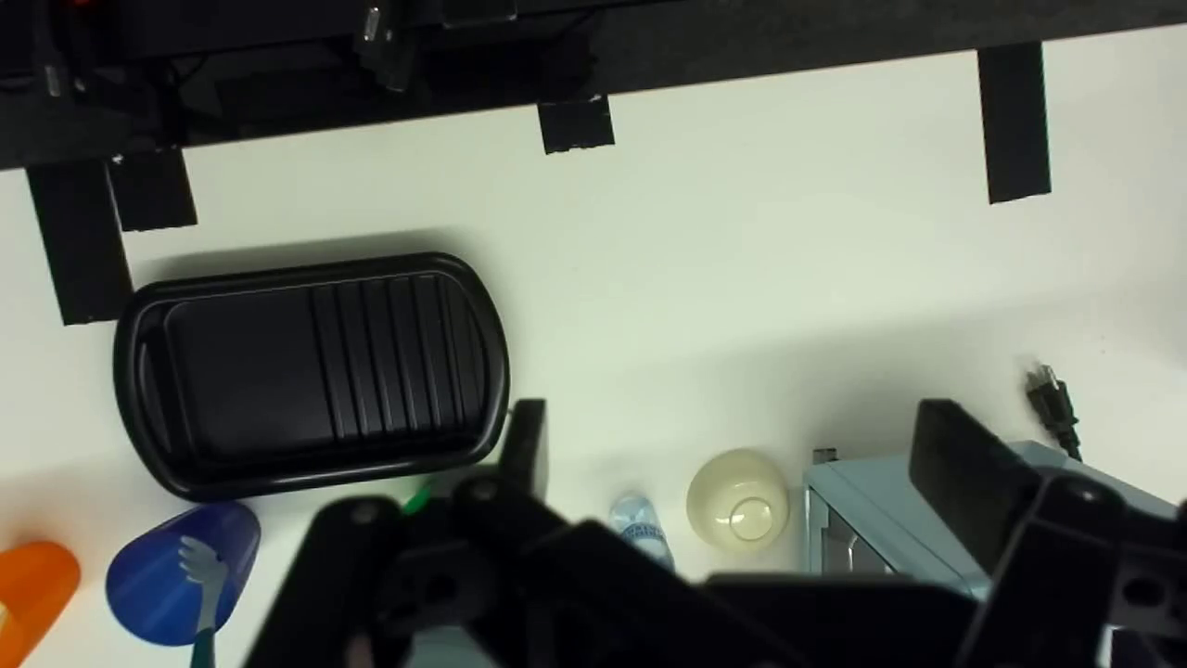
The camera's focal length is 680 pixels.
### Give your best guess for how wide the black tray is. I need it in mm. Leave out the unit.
153

